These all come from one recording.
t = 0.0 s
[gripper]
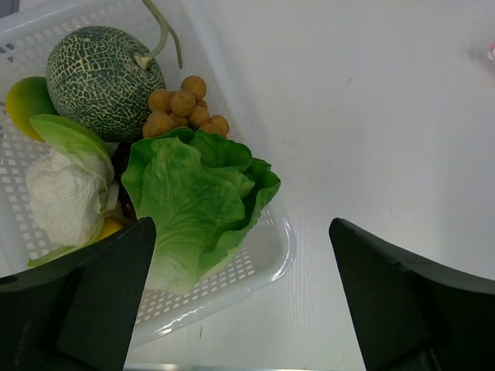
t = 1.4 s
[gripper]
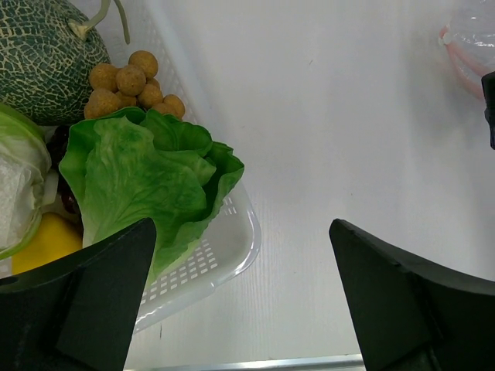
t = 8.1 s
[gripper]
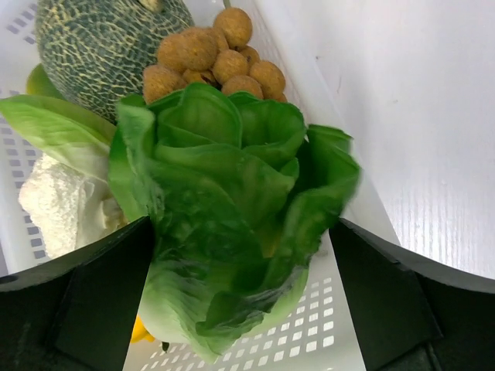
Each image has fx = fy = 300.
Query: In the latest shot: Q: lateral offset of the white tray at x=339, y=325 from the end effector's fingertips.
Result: right: 2.1 inches
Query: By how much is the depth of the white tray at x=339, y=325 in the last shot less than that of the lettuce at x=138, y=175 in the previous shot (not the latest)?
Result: 1.1 inches
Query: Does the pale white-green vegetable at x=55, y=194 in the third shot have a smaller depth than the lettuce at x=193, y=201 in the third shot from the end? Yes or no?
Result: yes
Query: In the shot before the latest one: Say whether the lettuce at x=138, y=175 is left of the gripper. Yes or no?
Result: yes
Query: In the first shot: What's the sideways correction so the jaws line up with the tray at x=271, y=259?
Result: right: 1.0 inches
